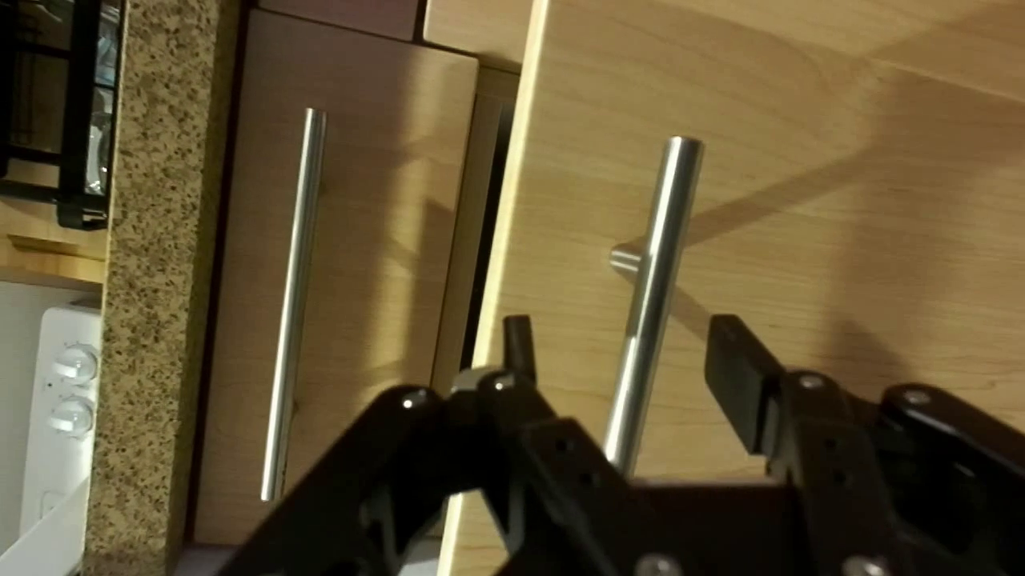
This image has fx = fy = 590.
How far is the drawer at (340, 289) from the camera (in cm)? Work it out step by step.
Actual span: about 12.2 cm
Endpoints: (219, 275), (442, 301)
Span in the image = sqrt((442 - 219)^2 + (301 - 275)^2) = 225 px
Depth = focal length * actual span / span in the image = 590 * 12.2 / 225 = 32.0 cm
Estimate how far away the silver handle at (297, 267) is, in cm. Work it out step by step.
Actual span: about 20.6 cm
Endpoints: (269, 501), (317, 110)
Span in the image = sqrt((317 - 269)^2 + (501 - 110)^2) = 394 px
Depth = focal length * actual span / span in the image = 590 * 20.6 / 394 = 30.8 cm
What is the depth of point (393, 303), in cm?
34.4
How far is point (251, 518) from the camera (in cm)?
34.6
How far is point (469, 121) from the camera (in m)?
0.34
